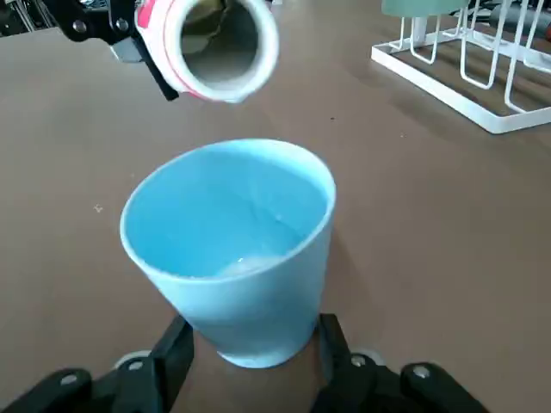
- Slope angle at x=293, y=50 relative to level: 0 degrees
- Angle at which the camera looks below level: 41 degrees
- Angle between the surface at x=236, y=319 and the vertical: 8 degrees
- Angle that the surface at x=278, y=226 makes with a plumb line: 3 degrees
